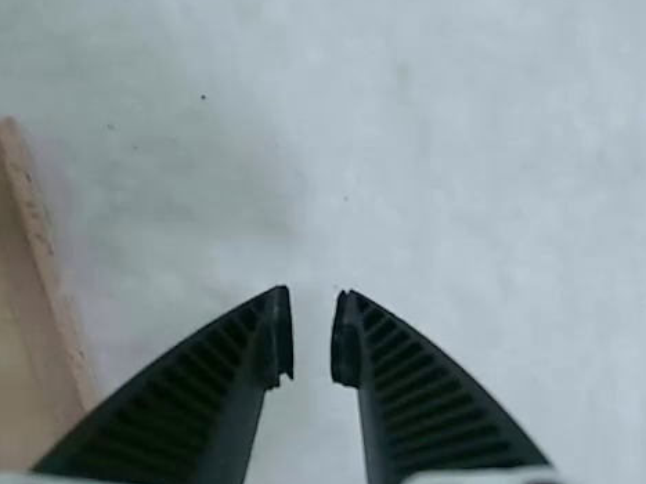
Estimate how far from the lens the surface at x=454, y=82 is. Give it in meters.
0.12 m.

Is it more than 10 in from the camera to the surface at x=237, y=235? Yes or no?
No.

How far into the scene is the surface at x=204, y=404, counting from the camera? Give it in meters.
0.09 m.

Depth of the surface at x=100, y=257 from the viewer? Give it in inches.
6 in.

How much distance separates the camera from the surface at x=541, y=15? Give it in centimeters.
12 cm.

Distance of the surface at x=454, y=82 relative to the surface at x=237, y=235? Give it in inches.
2 in.

